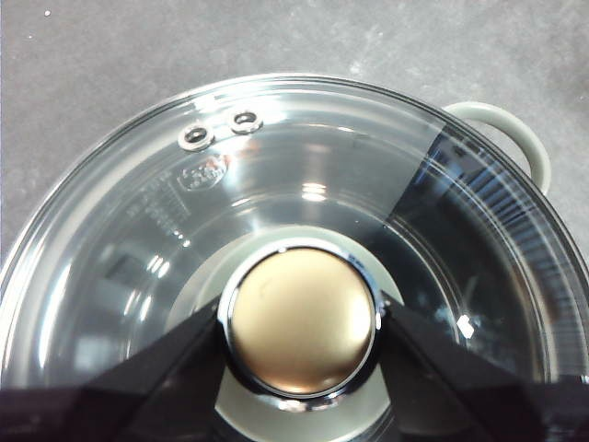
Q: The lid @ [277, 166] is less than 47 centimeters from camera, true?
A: Yes
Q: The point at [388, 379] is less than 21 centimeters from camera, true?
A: Yes
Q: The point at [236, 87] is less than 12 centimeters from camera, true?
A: No
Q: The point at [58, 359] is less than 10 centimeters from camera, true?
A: No
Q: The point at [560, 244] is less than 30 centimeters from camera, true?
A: Yes
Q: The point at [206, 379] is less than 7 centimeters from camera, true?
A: No
